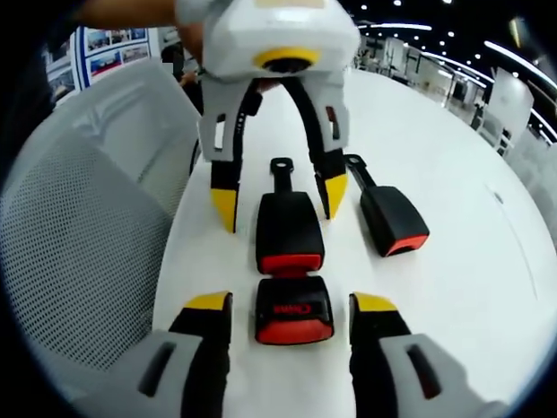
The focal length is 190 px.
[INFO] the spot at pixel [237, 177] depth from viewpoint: 139 millimetres
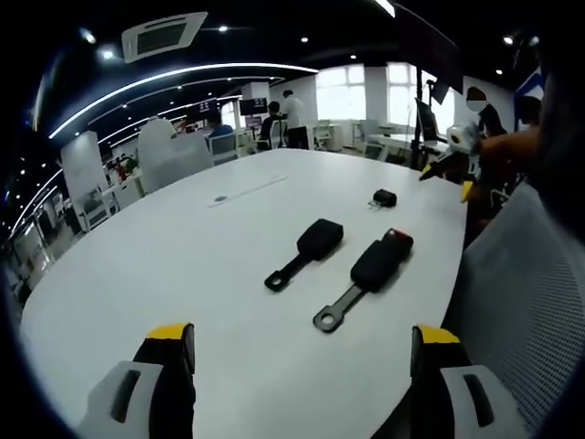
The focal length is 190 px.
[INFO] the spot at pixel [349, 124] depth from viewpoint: 4012 millimetres
